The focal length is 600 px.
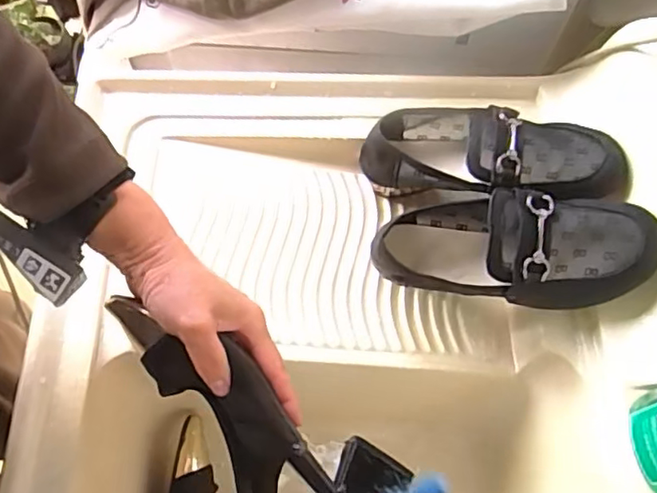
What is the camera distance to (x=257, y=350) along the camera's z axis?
1.365 ft

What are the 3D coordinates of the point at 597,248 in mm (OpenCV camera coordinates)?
(214, 2, 483)

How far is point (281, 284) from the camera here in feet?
1.812

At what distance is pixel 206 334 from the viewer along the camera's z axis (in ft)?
1.247

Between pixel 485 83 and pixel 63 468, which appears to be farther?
pixel 485 83

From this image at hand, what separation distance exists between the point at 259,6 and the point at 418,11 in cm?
15.9

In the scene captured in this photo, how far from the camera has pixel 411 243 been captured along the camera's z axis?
55.2 cm

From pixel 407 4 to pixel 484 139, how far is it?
0.163 m

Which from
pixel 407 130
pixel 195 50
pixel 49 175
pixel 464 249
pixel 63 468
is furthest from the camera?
pixel 195 50

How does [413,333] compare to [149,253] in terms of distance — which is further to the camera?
[413,333]

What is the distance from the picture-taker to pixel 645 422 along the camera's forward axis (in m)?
0.440

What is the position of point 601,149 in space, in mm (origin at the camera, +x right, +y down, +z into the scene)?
(242, -86, 539)

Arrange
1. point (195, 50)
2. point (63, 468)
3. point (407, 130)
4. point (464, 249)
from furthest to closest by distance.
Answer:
point (195, 50) > point (407, 130) > point (464, 249) > point (63, 468)

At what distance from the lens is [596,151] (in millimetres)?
537

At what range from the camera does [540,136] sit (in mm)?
551

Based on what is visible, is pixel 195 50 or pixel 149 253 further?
pixel 195 50

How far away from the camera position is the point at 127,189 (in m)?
0.389

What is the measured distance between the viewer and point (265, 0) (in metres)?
0.596

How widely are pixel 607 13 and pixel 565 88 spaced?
9.6 centimetres

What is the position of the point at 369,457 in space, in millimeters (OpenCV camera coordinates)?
(27, 142, 403)

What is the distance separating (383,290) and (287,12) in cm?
29.8

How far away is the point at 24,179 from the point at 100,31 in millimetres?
354

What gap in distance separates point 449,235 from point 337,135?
15.8 cm
